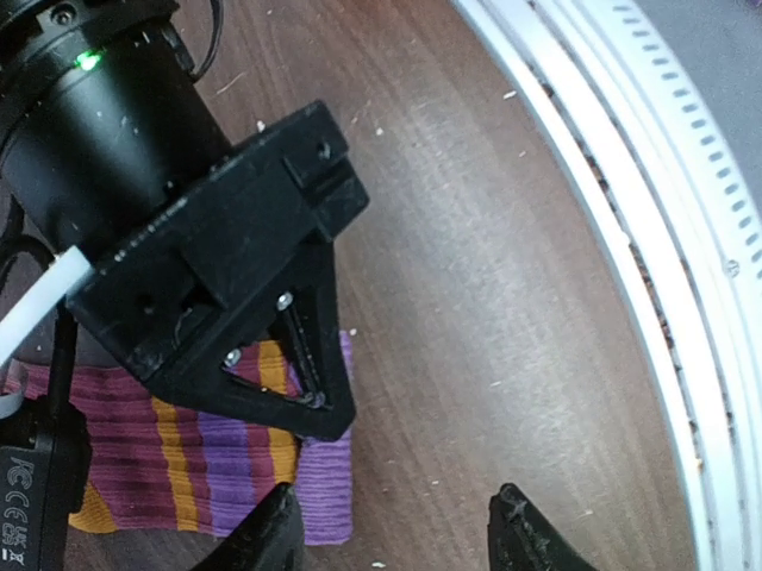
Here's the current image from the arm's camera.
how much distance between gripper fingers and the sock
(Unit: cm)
11.3

